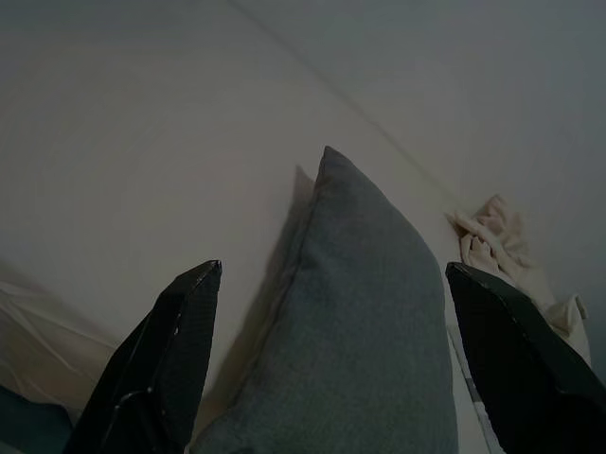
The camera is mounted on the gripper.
Question: How far back from the lens is the spot at (584,394)?
(1) 37 mm
(2) 103 mm
(3) 62 mm
(4) 22 mm
Answer: (3) 62 mm

Question: Relative to the camera, is the spot at (391,219) nearer than the spot at (557,252)?
(1) Yes
(2) No
Answer: (1) Yes

Question: I wonder if the spot at (293,14) is further away from the camera than the spot at (171,425).
(1) No
(2) Yes
Answer: (2) Yes

